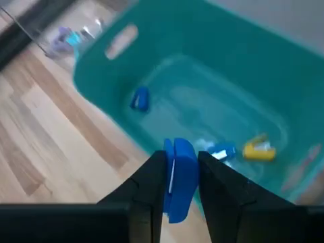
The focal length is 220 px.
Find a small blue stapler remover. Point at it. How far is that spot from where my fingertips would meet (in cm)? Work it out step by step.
Where the fingertips would meet: at (183, 160), depth ≈ 10.9 cm
Small blue stapler remover: at (176, 179), depth ≈ 9.7 cm
Forward = object depth − fingertip depth = 9.7 − 10.9 = -1.2 cm
Right of the fingertips ≈ -0.4 cm
Down from the fingertips ≈ 0.6 cm
Straight-line distance = √(forward² + right² + down²) = √((-1.2)² + (-0.4)² + 0.6²) = 1.4 cm
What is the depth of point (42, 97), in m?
0.427
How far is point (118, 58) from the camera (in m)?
0.319
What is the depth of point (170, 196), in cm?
10.0
